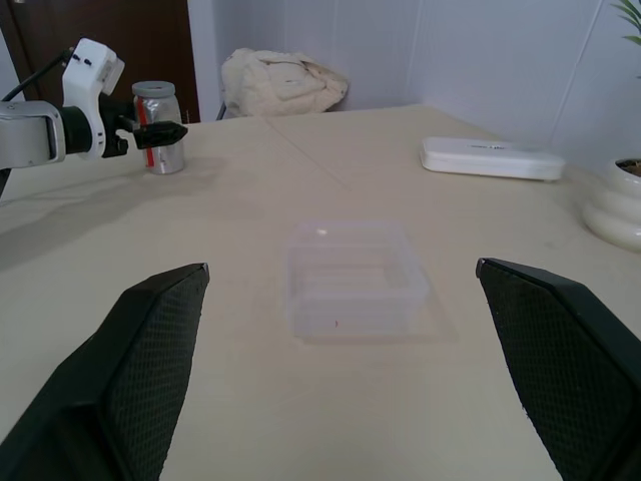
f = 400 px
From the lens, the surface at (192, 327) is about 9.1 cm away.
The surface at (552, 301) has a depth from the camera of 7.3 cm.
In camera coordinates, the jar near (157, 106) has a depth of 47.3 cm.
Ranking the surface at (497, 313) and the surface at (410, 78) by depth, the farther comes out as the surface at (410, 78).
